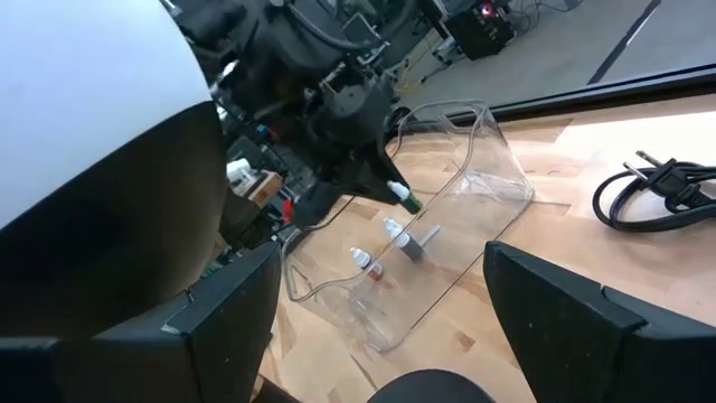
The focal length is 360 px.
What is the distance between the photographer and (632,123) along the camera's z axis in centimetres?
32.8

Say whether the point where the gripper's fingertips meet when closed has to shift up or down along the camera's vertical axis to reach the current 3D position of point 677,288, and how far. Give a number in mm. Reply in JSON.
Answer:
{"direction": "down", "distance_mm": 34}

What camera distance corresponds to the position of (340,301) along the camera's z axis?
1.582 ft

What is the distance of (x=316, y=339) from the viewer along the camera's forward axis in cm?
46.1

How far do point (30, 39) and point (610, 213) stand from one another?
33.6cm

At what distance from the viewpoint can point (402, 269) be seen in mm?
434

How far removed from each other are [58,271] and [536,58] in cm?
299.6

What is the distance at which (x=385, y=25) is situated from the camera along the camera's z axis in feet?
15.837

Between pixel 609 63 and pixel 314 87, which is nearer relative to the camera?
pixel 314 87

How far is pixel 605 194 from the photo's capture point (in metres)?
0.295

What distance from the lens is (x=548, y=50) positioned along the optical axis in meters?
2.507

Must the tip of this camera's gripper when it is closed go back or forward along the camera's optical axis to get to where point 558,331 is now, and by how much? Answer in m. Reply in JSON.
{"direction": "back", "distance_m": 0.029}

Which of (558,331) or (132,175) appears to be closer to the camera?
(558,331)

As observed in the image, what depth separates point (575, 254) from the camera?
280 millimetres

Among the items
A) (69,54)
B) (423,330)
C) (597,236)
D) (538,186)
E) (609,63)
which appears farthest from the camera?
(609,63)

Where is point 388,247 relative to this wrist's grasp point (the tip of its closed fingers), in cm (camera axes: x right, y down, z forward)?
(3.2, 4.6, 38.2)

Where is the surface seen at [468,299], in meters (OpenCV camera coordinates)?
(0.100, 0.089, 0.326)

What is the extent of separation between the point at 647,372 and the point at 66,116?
0.460 feet

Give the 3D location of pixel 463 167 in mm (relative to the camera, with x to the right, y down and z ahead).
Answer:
(145, -44, 496)

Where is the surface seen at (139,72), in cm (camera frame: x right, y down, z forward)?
(-6.6, -3.9, 11.0)

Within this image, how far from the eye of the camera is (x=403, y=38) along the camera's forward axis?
15.986 ft

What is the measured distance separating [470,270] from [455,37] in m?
3.597

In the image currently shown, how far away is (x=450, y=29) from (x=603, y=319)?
3.839 meters

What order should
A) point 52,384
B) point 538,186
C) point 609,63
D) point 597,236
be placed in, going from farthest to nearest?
point 609,63 → point 538,186 → point 597,236 → point 52,384

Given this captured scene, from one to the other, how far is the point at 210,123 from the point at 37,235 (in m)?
0.061

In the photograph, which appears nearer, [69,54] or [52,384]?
[52,384]

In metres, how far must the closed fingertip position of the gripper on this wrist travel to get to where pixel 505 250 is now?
0.033
